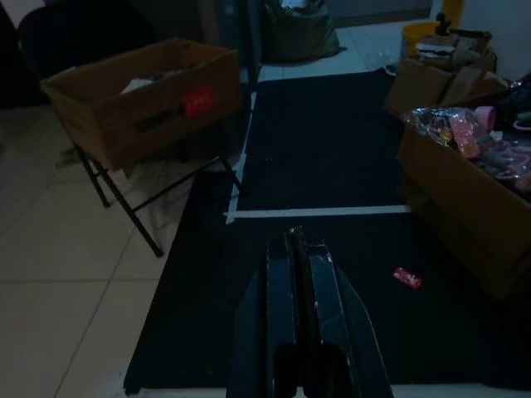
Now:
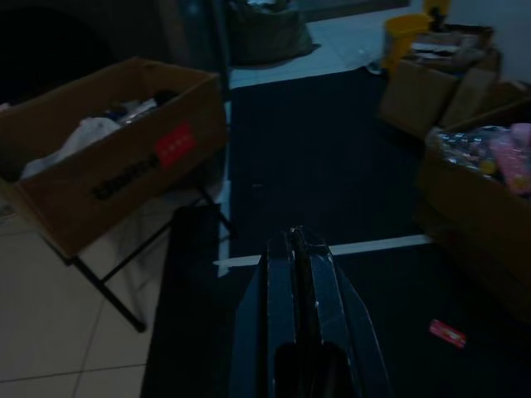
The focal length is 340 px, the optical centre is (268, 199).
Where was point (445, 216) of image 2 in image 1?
[418, 184]
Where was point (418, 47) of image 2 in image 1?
[421, 47]
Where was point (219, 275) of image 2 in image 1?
[226, 223]
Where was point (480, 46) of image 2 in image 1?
[479, 48]
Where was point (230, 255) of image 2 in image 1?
[237, 209]
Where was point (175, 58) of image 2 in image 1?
[208, 42]
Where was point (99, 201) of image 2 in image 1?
[138, 134]
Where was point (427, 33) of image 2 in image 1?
[431, 35]
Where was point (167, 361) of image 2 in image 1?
[176, 277]
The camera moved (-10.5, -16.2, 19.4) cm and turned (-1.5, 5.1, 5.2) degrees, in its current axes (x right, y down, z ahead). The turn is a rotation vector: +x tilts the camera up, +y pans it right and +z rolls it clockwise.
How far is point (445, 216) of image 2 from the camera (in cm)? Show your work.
Match in image 1: (418, 184)
Lens distortion: small
With the camera's turn undone = (418, 184) rotated by (1.5, -5.1, -5.2) degrees = (381, 164)
Disparity in x = 381 - 445 = -64 px
Pixels from centre = 381 - 268 = 113 px
Depth = (focal length * move right - pixels from centre * move ahead) / disparity = (340 * (-10.5) - 113 * 19.4) / (-64) = (-3570 - 2192.2) / (-64) = -5762.2 / (-64) = 90.0 cm
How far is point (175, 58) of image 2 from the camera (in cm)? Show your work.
Match in image 1: (208, 42)
Lens distortion: small
With the camera's turn undone = (208, 42) rotated by (1.5, -5.1, -5.2) degrees = (160, 35)
Disparity in y = 35 - 58 = -23 px
Pixels from centre = 35 - 199 = -164 px
Depth = (focal length * move down - pixels from centre * move ahead) / disparity = (340 * (-16.2) - (-164) * 19.4) / (-23) = (-5508 - (-3181.6)) / (-23) = -2326.4 / (-23) = 101.1 cm
